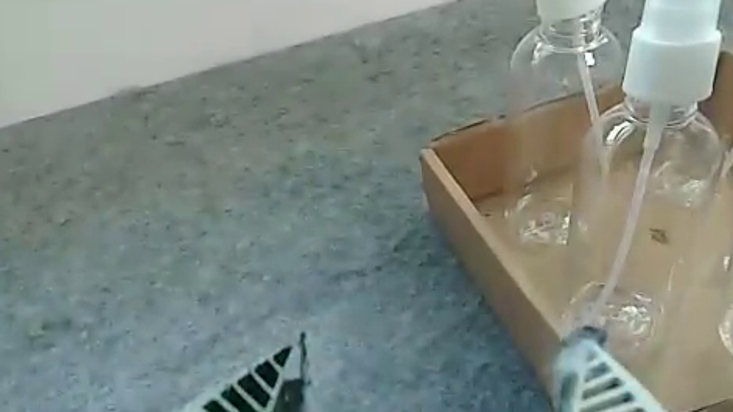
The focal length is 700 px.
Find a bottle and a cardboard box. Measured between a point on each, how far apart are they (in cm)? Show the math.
Bottle: at (652, 160), depth ≈ 20.8 cm
Cardboard box: at (727, 405), depth ≈ 20.6 cm
Gap in the image plane ≈ 7.5 cm
Depth gap = 20.8 - 20.6 = 0.2 cm
Total distance = sqrt(gap in the image plane^2 + depth gap^2) = sqrt(7.5^2 + 0.2^2) = 7.5 cm
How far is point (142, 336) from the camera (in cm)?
31.2
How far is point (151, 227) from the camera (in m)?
0.363
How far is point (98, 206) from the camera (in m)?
0.384
